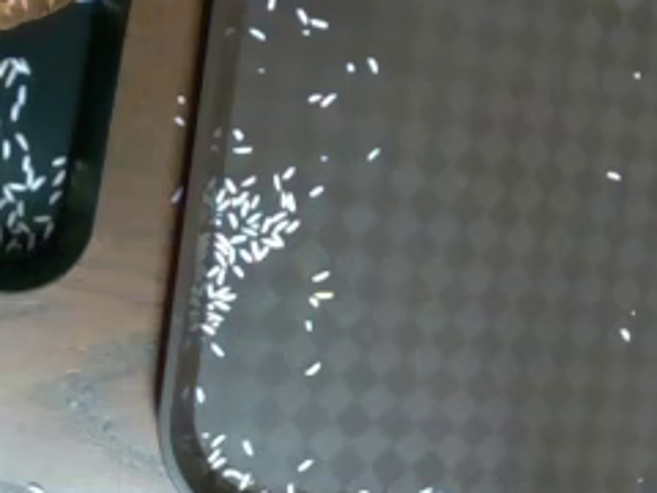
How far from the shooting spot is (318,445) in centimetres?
34.9

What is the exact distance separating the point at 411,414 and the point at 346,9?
0.528ft

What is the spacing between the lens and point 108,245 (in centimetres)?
31.9

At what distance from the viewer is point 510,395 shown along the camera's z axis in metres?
0.374

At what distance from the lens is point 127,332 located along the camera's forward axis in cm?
32.4

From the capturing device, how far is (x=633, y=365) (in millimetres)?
393

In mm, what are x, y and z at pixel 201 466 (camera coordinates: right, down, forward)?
(-49, 83, 333)

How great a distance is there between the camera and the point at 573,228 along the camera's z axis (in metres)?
0.379

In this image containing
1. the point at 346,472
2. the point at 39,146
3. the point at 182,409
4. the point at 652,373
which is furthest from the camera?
the point at 652,373

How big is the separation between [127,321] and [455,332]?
13.1 cm

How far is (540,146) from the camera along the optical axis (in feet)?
1.220

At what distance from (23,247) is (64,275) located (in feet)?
0.058

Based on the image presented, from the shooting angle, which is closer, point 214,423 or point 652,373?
point 214,423

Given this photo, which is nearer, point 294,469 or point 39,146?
point 39,146

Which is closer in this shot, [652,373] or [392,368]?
[392,368]

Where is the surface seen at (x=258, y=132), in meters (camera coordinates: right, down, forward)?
(-0.027, -0.043, 0.333)

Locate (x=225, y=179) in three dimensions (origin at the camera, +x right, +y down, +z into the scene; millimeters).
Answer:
(-39, -25, 330)

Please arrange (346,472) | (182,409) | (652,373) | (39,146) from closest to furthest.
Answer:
1. (39,146)
2. (182,409)
3. (346,472)
4. (652,373)

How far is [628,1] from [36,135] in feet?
0.813

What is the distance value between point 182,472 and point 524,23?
22.2 cm

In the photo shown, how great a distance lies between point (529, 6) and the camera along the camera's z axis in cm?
36.6

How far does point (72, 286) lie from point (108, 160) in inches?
1.87

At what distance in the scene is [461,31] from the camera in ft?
1.172
